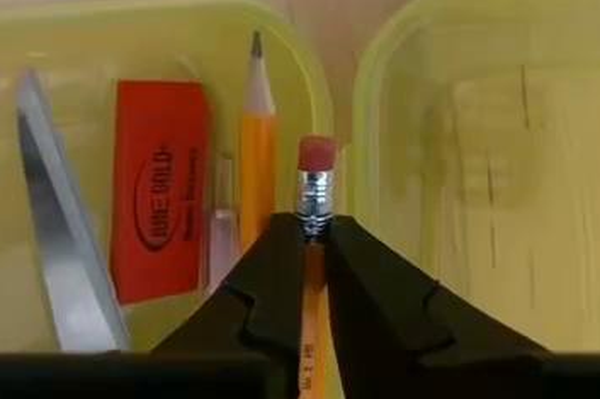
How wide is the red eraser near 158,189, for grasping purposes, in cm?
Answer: Approx. 2.2 cm
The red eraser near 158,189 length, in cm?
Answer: Approx. 5.4 cm
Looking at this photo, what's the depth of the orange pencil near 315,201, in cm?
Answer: Approx. 10.2 cm
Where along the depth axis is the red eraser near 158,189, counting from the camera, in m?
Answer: Approx. 0.131 m
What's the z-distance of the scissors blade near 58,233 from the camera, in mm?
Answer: Approx. 133 mm
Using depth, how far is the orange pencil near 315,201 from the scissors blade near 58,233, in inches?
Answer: Approx. 2.7 in
